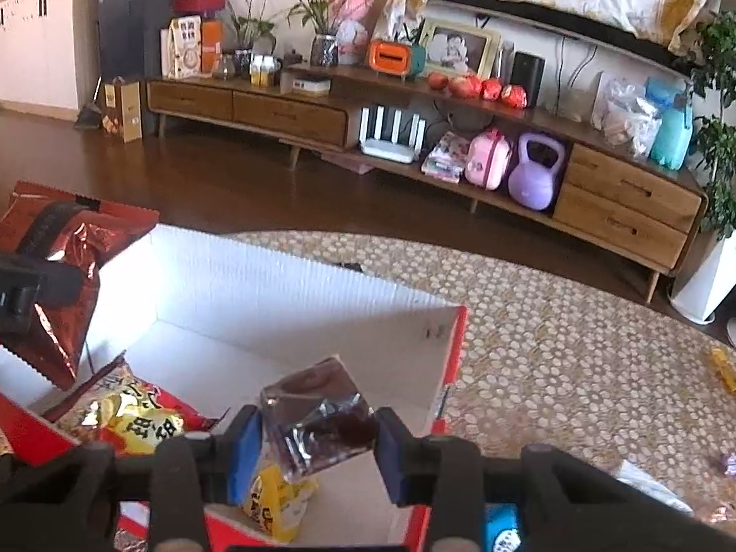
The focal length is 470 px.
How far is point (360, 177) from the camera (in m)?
2.02
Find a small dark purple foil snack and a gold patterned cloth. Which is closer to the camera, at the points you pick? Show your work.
Small dark purple foil snack: pixel (317, 416), depth ≈ 13.2 cm
Gold patterned cloth: pixel (569, 365), depth ≈ 44.0 cm
Compare the depths: 13.2 < 44.0
Answer: small dark purple foil snack
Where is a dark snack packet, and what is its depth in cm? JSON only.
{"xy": [47, 223], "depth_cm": 18.1}
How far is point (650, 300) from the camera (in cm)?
141.4
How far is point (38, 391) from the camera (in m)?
0.30
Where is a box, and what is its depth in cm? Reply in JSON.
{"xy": [121, 115], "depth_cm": 217.2}
